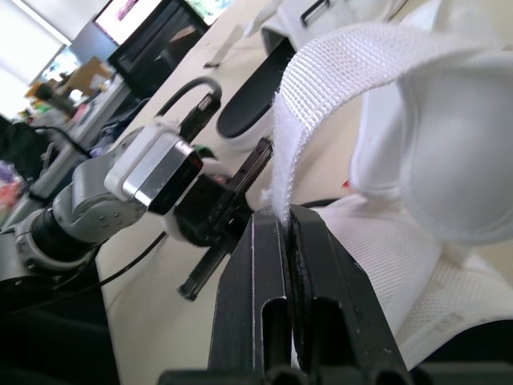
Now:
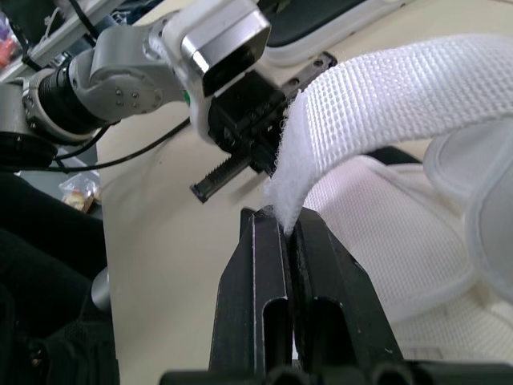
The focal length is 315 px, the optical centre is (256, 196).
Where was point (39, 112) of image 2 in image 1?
[34, 253]
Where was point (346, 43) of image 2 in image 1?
hidden
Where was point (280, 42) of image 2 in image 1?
[235, 131]
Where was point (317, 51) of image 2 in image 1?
[270, 129]
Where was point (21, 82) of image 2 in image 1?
[13, 229]
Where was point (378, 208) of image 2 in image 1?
hidden
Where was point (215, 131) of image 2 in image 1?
[187, 233]
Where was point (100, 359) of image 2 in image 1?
out of view
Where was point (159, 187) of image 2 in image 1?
[158, 291]
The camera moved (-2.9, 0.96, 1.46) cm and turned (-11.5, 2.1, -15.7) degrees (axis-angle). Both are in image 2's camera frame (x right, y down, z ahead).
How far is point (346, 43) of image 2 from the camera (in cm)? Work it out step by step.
Same point in image 1: hidden, so can't triangulate
Depth by eye ≈ 29.3 cm
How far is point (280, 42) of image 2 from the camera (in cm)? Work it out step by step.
Same point in image 1: (235, 131)
Lens distortion: small
Corrected for the turn = (235, 131) rotated by (11.5, -2.1, 15.7) degrees = (250, 57)
Parallax in x = 250 − 280 = -30 px
Pixels from centre = 250 − 256 = -6 px
Depth = (focal length × move right − pixels from centre × move ahead) / parallax = (315 × (-2.9) − (-6) × 1.46) / (-30) = (-913.5 − (-8.76)) / (-30) = -904.74 / (-30) = 30.2 cm
